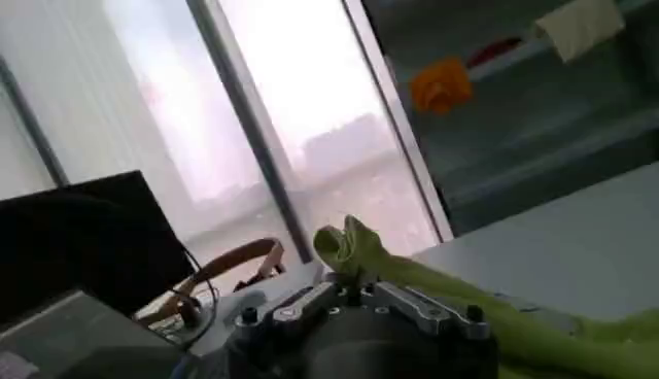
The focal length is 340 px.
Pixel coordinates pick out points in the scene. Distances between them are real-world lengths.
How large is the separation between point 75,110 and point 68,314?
194.4cm

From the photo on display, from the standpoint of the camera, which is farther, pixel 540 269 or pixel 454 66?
pixel 454 66

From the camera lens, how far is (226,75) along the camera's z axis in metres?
1.775

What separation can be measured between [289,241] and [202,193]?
1.874ft

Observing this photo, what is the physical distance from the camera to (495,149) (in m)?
1.454

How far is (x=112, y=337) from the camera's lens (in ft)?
1.634

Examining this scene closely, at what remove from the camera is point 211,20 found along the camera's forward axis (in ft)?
5.687

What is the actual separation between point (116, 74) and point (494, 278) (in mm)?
2154

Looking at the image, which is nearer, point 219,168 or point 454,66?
point 454,66

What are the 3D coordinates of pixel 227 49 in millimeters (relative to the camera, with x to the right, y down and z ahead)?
(-536, -744, 1751)

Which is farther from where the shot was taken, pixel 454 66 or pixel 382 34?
pixel 382 34

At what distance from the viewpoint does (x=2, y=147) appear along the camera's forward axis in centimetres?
202.2

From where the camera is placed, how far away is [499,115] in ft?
4.692

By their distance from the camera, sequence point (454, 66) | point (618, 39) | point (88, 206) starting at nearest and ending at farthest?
point (88, 206) < point (454, 66) < point (618, 39)

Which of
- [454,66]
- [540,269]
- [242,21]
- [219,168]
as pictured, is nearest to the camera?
[540,269]

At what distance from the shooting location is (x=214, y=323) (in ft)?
2.428

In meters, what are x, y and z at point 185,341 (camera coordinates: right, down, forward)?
(-0.294, 0.300, 0.687)

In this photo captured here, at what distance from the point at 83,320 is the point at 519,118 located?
1.568 metres

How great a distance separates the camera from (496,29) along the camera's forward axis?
140.7 centimetres

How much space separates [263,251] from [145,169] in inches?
33.61

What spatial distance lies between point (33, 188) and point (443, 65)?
7.837ft

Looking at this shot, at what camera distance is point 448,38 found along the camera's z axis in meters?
1.435

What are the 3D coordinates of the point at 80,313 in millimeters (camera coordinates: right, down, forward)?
(-366, 175, 493)
